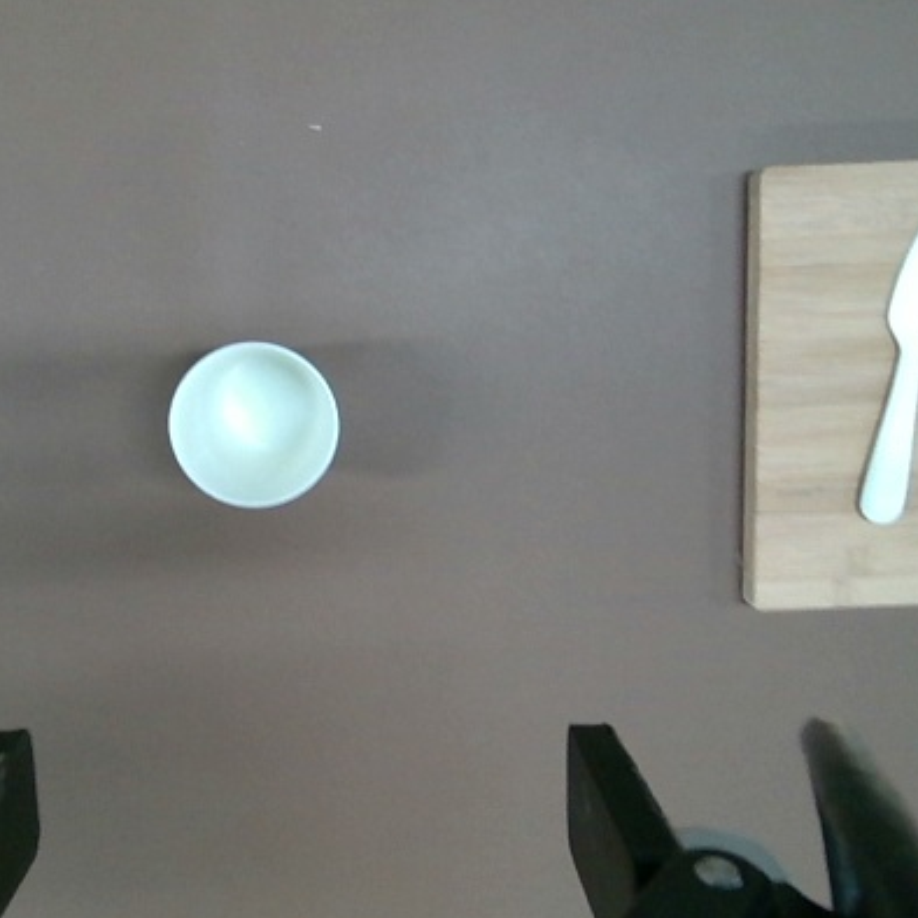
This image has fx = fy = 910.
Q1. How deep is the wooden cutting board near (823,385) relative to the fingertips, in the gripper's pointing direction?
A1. 31.7 centimeters

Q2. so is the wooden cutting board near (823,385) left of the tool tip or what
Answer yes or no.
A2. no

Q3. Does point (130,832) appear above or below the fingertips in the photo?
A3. below

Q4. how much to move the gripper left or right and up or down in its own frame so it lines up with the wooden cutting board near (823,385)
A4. right 26.0 centimeters; up 3.7 centimeters

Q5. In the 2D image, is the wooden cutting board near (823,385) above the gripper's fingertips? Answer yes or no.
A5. yes

